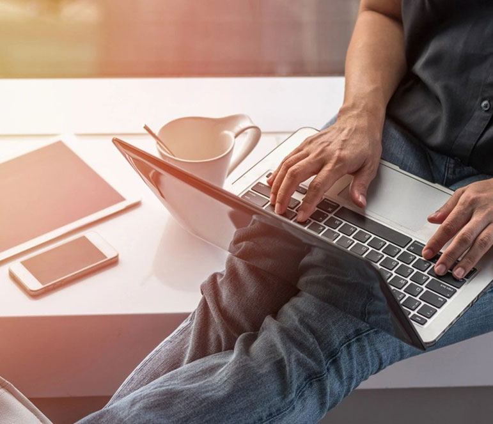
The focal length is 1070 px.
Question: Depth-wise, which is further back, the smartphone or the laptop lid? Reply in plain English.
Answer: The farther one is the smartphone.

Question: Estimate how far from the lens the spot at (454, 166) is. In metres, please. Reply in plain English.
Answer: Looks like 1.26 m.

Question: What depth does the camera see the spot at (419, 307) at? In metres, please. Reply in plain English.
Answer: That's 1.04 m.

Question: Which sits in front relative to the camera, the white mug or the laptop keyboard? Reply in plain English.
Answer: I'd say the laptop keyboard.

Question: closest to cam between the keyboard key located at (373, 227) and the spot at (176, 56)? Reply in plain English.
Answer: The keyboard key located at (373, 227) is closer to the camera.

